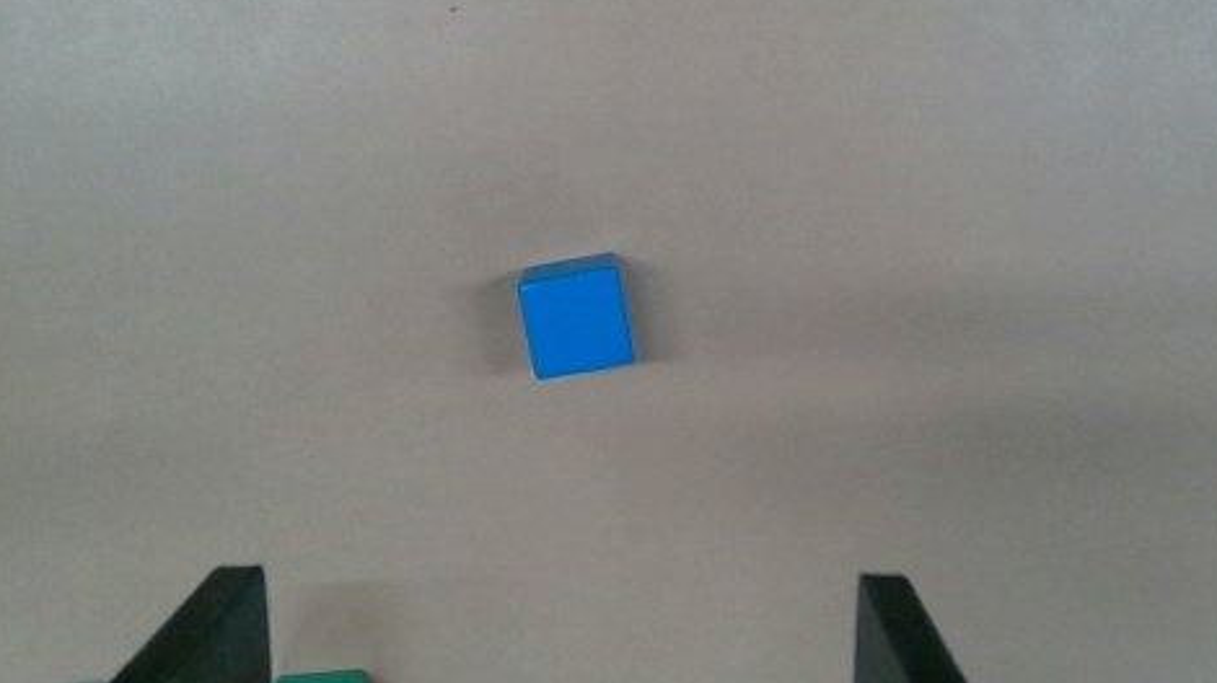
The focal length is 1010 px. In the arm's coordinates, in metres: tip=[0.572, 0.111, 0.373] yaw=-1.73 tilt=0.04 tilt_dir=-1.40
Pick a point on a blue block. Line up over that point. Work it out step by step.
Blue block: pixel (576, 322)
Going straight down, the gripper lands at: (583, 287)
Offset right in the picture ≈ -0.004 m
Offset up in the picture ≈ -0.017 m
Picture right, in the arm's axes = (cos(yaw), sin(yaw)) = (cos(-1.73), sin(-1.73)) = (-0.159, -0.987)
Picture up, in the arm's axes = (-sin(yaw), cos(yaw)) = (0.987, -0.159)
Move = offset right * picture right + offset up * picture up = -0.004 * (-0.159, -0.987) + (-0.017) * (0.987, -0.159) = (-0.016, 0.007) m
Target = tip + move = (0.572, 0.111) + (-0.016, 0.007) = (0.556, 0.118) m
Length of the move = sqrt((-0.016)^2 + 0.007^2) = 0.017 m
Lined up before moving (within 0.02 m)? 0.017 < 0.02, so yes
